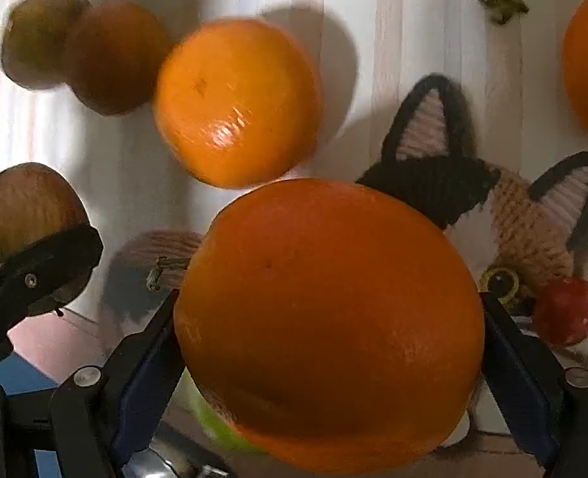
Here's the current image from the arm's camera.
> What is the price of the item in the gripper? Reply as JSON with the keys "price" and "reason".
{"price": null, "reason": "The photo can't show what the item costs."}
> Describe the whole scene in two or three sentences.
A dark gripper holds a large, rounded orange object close to the camera. Behind it are other round items in orange, brownish and red colours, resting on a pale surface with a cartoon-like animal picture that has dark, pointed ears.
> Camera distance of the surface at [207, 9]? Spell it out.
One hundred sixty-six millimetres
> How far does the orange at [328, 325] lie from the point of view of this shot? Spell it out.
Seventy-six millimetres
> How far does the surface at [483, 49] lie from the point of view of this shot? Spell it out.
One hundred twenty-two millimetres
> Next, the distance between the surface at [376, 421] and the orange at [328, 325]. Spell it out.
Twenty-four millimetres
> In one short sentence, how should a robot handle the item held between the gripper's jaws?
Hold it gently but securely, without squeezing any harder than needed.
